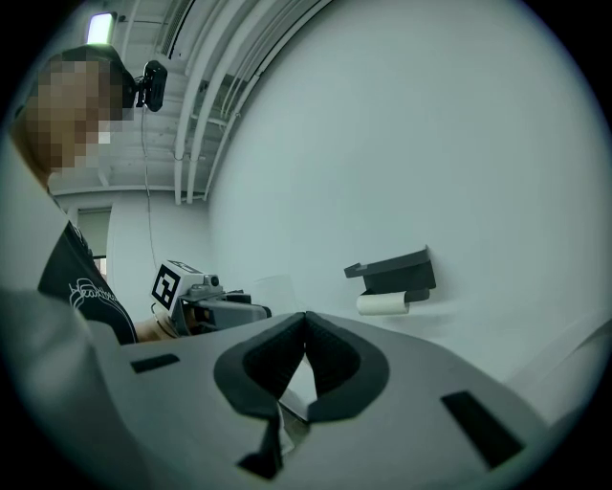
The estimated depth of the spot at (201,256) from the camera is 72.5in.
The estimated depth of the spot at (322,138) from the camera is 17.1in.
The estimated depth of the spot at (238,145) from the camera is 40.5in.
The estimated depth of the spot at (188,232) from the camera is 71.8in.
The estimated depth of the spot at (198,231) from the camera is 75.5in.
